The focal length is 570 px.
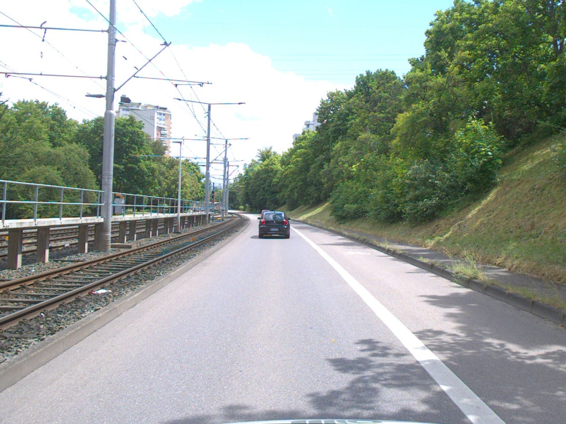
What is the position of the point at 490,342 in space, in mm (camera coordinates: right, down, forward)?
(2453, 1472, 6668)

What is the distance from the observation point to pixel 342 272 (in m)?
14.3

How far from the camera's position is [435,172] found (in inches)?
1030

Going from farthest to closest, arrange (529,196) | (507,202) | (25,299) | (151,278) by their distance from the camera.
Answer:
(507,202) → (529,196) → (151,278) → (25,299)

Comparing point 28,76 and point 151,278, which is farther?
point 28,76

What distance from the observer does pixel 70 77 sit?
20.5 m

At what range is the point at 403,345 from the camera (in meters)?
6.56

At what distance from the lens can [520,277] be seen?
11724mm

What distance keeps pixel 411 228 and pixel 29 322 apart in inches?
861

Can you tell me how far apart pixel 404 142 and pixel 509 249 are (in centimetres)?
1534

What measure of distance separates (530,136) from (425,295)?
26.6m

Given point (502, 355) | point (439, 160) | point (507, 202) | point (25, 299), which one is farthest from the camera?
point (439, 160)

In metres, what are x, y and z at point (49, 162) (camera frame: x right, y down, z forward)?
(-28.52, -5.84, 71.15)

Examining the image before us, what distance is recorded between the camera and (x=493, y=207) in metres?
20.8

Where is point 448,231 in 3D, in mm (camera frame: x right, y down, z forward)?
(6452, 740, 22074)

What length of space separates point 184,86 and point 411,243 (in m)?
11.0

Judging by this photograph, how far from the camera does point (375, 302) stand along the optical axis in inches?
377

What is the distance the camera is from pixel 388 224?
33423 mm

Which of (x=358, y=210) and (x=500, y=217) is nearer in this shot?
(x=500, y=217)

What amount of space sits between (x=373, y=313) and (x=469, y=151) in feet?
55.6

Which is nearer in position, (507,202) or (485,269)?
(485,269)

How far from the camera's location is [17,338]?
7.10 meters

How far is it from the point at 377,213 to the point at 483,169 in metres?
13.7
